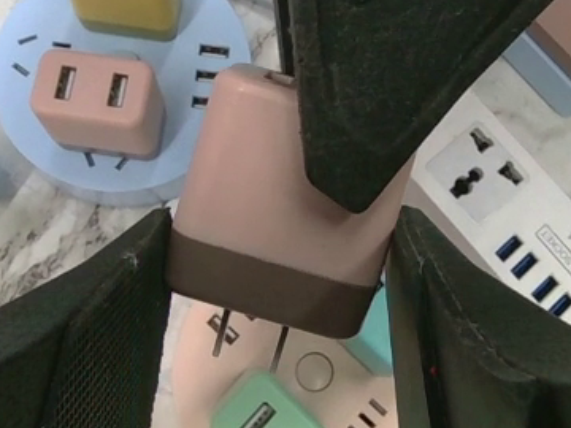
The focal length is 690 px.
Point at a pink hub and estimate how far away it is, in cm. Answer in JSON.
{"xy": [333, 376], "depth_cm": 26.3}
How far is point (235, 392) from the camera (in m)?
0.216
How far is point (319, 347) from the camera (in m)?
0.265
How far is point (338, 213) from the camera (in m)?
0.126
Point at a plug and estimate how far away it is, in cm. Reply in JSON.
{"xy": [279, 202], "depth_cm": 12.5}
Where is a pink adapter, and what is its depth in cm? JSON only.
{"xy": [97, 102], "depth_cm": 23.5}
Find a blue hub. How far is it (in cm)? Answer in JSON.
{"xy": [183, 67], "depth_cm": 29.1}
